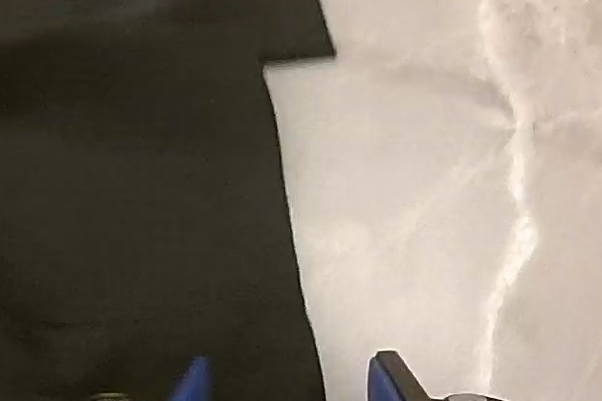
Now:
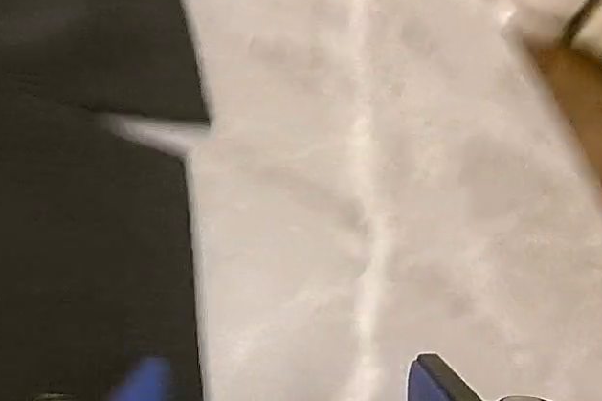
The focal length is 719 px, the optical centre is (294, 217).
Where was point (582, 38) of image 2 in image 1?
out of view
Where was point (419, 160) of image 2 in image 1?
[545, 30]
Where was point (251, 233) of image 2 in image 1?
[397, 129]
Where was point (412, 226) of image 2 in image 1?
[548, 92]
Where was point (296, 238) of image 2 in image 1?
[439, 125]
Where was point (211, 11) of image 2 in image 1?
out of view
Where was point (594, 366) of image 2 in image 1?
out of view
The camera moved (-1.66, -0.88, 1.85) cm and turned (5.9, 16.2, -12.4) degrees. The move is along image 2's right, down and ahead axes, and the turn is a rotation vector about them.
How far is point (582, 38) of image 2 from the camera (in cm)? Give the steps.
Match in image 1: out of view, so can't triangulate
Depth ≈ 164.8 cm
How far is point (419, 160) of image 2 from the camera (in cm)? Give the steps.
Match in image 1: (545, 30)
Lens distortion: too large to triangulate
Depth ≈ 27.4 cm
